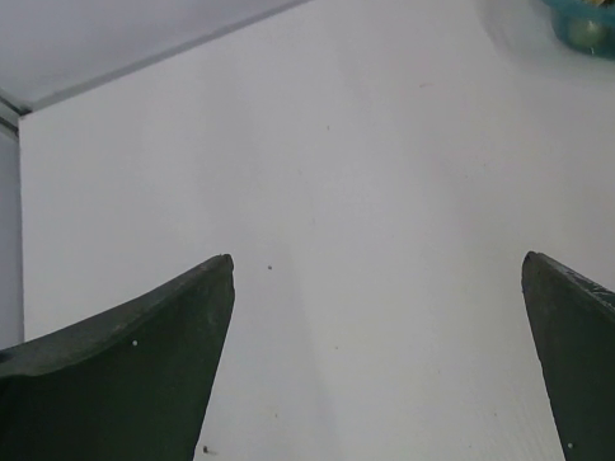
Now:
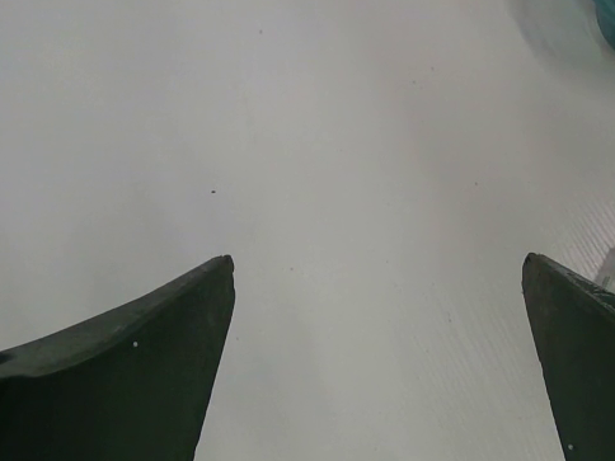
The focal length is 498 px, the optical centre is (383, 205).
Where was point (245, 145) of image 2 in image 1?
[303, 225]
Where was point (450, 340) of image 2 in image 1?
[493, 435]
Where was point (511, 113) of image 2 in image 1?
[558, 208]
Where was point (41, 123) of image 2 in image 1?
[125, 197]
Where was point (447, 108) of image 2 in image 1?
[496, 200]
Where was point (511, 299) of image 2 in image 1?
hidden
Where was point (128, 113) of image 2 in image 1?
[201, 192]
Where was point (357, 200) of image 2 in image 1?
[405, 282]
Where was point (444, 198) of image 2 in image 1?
[490, 286]
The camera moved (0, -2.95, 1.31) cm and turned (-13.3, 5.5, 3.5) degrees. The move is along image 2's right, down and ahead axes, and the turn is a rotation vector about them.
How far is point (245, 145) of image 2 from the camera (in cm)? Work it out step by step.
Same point in image 1: (303, 225)
Lens distortion: small
With the camera's turn undone = (303, 225) rotated by (13.3, -5.5, -3.5) degrees = (249, 114)
Shift in y = 114 - 145 = -31 px
Pixels from centre = 114 - 205 = -91 px
Depth = (focal length × move down - pixels from centre × move ahead) / shift = (498 × (-2.95) - (-91) × 1.31) / (-31) = (-1469.1 - (-119.21)) / (-31) = -1349.89 / (-31) = 43.5 cm
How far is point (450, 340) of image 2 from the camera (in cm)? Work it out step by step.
Same point in image 1: (493, 435)
Lens distortion: small
With the camera's turn undone = (493, 435) rotated by (13.3, -5.5, -3.5) degrees = (447, 299)
Shift in y = 299 - 340 = -41 px
Pixels from centre = 299 - 205 = 94 px
Depth = (focal length × move down - pixels from centre × move ahead) / shift = (498 × (-2.95) - 94 × 1.31) / (-41) = (-1469.1 - 123.14) / (-41) = -1592.24 / (-41) = 38.8 cm
